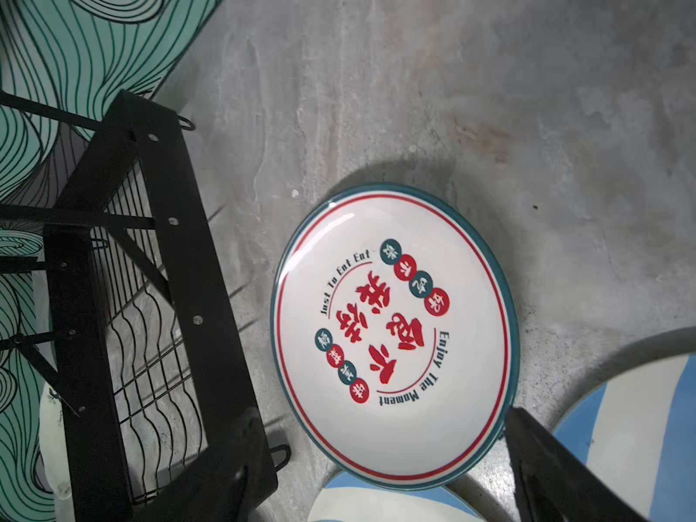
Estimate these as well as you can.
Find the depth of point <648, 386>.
Around 13.7cm

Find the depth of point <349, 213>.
Around 23.5cm

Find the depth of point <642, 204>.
Around 14.5cm

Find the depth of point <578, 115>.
Around 16.2cm

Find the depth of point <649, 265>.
Around 14.3cm

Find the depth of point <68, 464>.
Around 38.4cm

